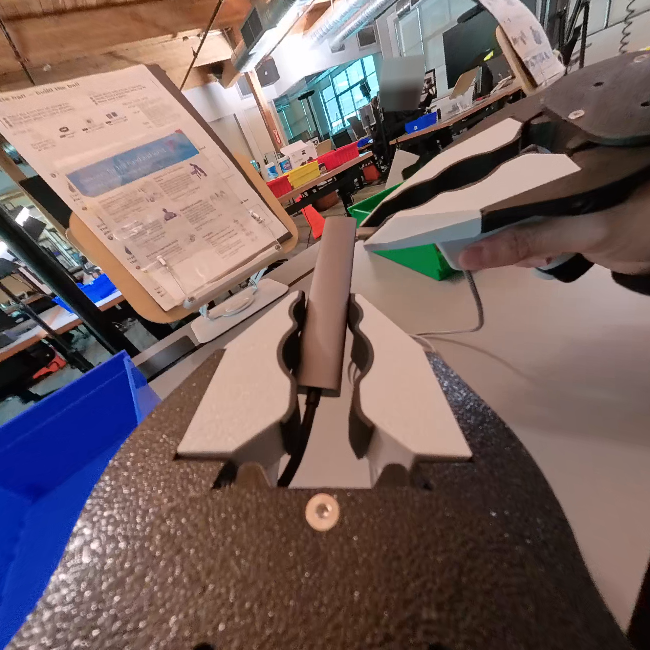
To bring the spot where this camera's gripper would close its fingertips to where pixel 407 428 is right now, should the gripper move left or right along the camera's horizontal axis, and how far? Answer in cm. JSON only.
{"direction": "right", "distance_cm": 2.1}

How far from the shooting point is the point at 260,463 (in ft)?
0.224

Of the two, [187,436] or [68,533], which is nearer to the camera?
[187,436]

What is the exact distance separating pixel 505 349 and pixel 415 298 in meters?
0.155

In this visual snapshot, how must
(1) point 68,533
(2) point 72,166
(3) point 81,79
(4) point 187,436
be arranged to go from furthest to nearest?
(3) point 81,79 > (2) point 72,166 > (1) point 68,533 > (4) point 187,436

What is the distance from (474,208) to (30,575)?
0.492 m

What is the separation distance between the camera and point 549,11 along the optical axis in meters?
1.475

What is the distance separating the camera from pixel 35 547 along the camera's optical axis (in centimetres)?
29.4

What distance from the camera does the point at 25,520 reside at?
0.331 meters

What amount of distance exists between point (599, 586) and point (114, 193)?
2.271 ft

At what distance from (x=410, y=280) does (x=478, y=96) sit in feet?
15.621

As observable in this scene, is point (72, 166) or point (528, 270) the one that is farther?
point (72, 166)

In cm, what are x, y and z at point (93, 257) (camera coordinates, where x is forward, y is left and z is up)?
(43.6, 37.0, 10.8)

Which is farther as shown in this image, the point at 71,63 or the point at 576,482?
the point at 71,63

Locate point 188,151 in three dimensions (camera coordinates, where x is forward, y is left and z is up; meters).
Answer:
(0.523, 0.263, 0.332)

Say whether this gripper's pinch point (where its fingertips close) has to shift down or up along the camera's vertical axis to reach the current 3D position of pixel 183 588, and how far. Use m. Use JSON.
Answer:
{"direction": "down", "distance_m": 0.054}

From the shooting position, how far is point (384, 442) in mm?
67

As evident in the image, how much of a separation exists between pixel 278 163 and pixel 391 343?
9.163 ft

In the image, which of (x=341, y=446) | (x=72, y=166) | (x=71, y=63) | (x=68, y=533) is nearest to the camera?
(x=341, y=446)

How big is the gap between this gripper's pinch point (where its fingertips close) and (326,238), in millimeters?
39

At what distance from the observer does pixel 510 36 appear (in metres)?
0.837

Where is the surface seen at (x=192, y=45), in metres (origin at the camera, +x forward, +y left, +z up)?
(4.932, 2.391, 5.061)

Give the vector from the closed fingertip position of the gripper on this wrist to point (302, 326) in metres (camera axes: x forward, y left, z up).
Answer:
(-0.024, 0.011, -0.015)

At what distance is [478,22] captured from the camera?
4866mm

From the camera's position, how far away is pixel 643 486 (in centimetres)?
16.6

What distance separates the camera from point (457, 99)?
9.908 ft

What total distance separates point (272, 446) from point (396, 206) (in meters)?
0.154
